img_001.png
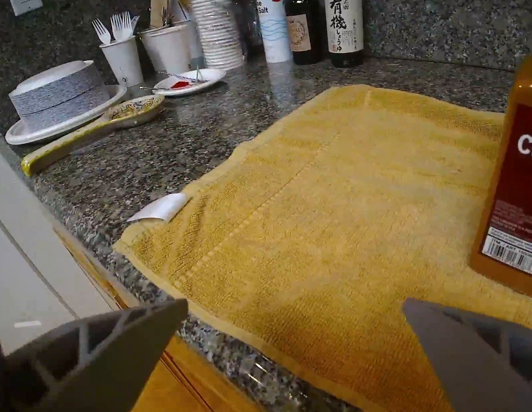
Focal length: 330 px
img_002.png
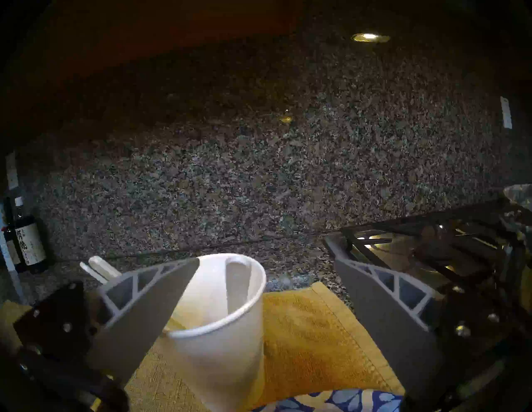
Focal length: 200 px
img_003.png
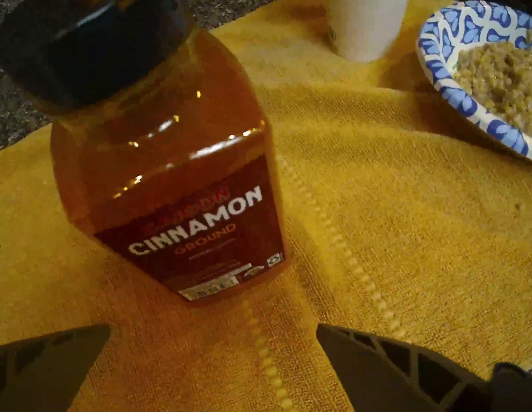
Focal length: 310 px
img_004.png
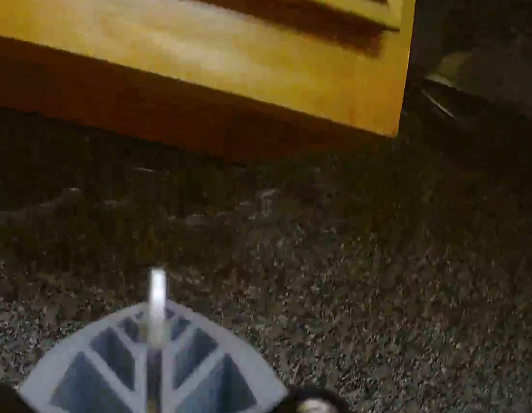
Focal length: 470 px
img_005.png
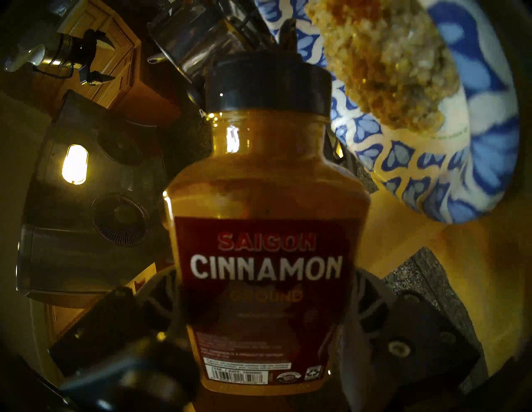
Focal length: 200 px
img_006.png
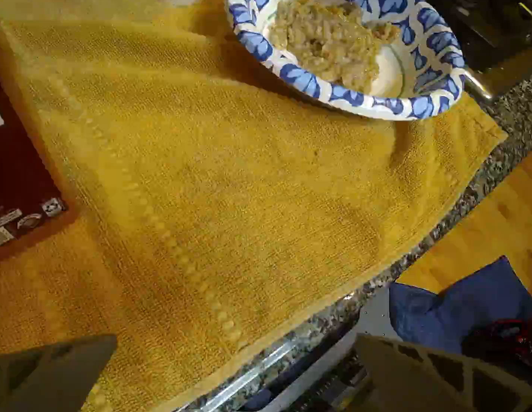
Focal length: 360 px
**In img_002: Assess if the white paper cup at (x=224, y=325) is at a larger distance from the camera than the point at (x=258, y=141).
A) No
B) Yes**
A

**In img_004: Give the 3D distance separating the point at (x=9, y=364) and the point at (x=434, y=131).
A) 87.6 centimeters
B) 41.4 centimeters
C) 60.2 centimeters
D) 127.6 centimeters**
C

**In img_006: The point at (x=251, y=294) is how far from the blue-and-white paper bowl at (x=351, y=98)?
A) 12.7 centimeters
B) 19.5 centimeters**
A

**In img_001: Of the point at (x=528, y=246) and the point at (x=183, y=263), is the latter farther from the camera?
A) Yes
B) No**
A

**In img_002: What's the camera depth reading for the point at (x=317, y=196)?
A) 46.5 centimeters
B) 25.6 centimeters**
A

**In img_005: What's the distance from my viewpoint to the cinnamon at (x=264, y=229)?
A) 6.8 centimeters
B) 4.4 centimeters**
A

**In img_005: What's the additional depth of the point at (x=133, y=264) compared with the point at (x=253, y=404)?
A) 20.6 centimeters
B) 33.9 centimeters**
A

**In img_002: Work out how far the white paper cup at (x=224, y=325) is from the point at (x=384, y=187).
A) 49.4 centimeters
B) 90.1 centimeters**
A

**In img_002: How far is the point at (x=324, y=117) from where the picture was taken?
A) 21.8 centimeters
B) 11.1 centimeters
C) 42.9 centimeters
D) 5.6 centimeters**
C

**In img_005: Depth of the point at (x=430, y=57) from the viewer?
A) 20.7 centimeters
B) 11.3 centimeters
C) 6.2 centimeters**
C

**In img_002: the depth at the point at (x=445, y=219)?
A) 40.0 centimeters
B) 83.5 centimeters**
A

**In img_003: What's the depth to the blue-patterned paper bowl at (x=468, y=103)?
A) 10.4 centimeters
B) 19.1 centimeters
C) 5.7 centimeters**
B

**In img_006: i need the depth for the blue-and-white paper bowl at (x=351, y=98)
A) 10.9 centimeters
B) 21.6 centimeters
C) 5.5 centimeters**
B

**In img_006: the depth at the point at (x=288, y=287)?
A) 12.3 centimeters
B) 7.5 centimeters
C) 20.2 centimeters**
C

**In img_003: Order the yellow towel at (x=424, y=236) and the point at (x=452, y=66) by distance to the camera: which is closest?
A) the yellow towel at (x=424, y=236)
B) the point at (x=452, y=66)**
A

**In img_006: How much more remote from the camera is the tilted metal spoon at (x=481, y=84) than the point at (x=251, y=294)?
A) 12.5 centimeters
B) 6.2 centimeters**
A

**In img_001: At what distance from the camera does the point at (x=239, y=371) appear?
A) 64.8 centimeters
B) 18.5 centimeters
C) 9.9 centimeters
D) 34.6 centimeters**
B

